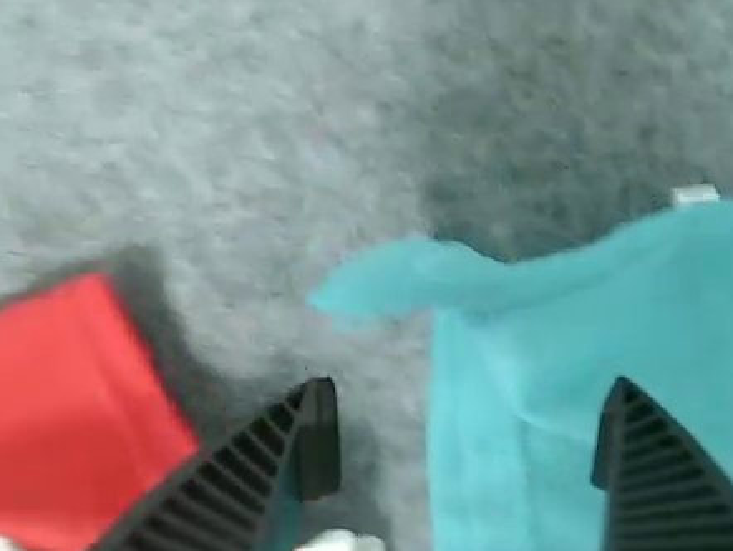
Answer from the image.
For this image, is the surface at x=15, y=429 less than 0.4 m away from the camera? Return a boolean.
True

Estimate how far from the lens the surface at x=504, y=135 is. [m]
Approximately 0.216 m

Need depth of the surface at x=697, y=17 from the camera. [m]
Approximately 0.208 m

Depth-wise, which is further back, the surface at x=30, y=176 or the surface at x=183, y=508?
The surface at x=30, y=176

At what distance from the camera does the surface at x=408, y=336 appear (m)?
Approximately 0.221 m

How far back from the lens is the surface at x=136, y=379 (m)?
Approximately 0.210 m

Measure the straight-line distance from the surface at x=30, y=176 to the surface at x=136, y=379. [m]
Approximately 0.074 m

